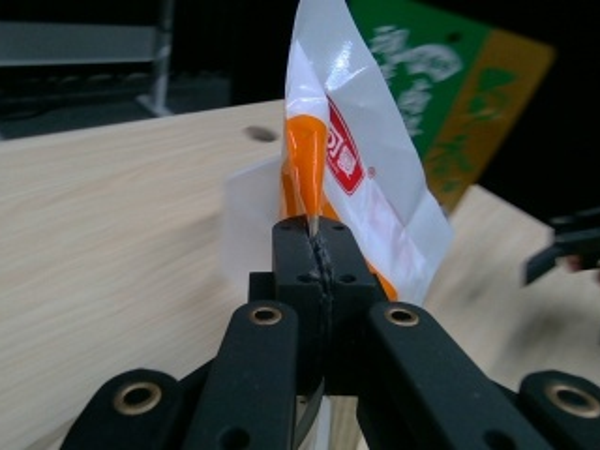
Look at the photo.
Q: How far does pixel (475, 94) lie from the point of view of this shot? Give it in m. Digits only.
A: 0.325
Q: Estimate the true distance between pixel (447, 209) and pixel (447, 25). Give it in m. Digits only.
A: 0.157
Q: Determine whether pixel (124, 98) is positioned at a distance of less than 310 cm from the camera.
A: yes
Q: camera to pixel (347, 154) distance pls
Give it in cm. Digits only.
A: 15.8
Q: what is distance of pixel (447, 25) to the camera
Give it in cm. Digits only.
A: 30.2
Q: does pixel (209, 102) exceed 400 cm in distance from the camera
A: no
